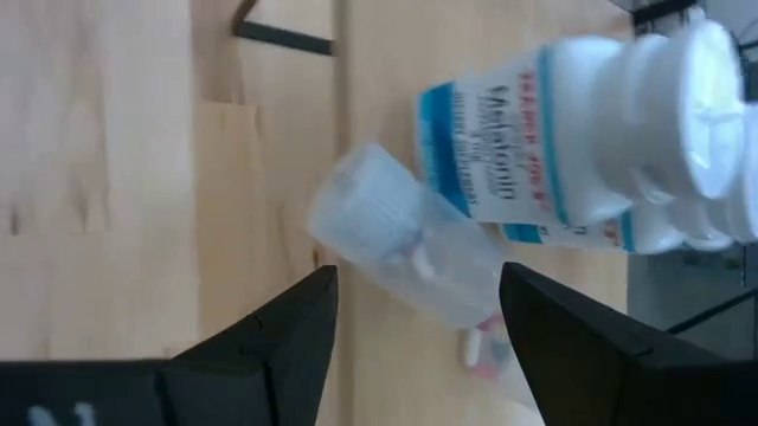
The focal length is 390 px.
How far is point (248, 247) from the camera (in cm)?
25.2
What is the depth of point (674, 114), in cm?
7.8
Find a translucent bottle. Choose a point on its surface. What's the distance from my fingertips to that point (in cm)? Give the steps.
Where the fingertips would meet: pixel (421, 281), depth ≈ 10.9 cm
Translucent bottle: pixel (408, 256), depth ≈ 12.0 cm
Ahead = object depth - fingertip depth = 12.0 - 10.9 = 1.1 cm
Right of the fingertips ≈ -0.3 cm
Down from the fingertips ≈ -0.6 cm
Total distance = sqrt(ahead^2 + right^2 + down^2) = sqrt(1.1^2 + (-0.3)^2 + (-0.6)^2) = 1.3 cm
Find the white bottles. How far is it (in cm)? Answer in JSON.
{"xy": [592, 130], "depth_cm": 8.9}
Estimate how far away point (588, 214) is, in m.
0.099
